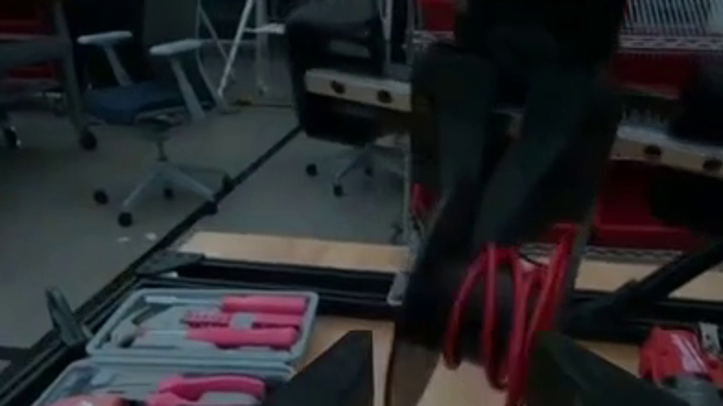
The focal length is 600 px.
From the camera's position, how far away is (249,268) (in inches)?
28.10

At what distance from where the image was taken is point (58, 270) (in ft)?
8.28

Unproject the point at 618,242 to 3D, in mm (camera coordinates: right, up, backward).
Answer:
(790, -121, -1780)

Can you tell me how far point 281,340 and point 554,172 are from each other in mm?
419

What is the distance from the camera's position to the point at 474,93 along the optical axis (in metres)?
0.20

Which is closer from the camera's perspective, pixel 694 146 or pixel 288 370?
pixel 694 146

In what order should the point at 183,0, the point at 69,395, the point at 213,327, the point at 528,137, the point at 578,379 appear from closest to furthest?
the point at 578,379 < the point at 528,137 < the point at 69,395 < the point at 213,327 < the point at 183,0

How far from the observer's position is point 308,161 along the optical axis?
12.772 feet

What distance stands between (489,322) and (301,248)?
67.0 centimetres

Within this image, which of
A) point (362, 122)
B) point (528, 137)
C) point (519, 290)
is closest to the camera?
point (519, 290)

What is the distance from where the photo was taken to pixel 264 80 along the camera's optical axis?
515.5 centimetres

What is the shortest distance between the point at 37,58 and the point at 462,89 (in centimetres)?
408.1

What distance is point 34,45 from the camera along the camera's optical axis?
12.073 ft

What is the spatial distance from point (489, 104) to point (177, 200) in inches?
127.29

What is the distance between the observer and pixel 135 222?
2.98 m

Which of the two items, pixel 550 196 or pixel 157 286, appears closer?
pixel 550 196

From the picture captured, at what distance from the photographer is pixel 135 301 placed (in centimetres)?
63.7

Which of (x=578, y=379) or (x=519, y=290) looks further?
(x=519, y=290)

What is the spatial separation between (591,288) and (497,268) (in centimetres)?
55.0

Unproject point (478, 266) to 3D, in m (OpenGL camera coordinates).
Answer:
(0.029, -0.016, -0.145)

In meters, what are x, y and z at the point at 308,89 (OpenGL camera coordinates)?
(-0.021, 0.046, -0.250)

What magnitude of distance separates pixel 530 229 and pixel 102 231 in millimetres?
2987

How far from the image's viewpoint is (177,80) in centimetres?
286.1
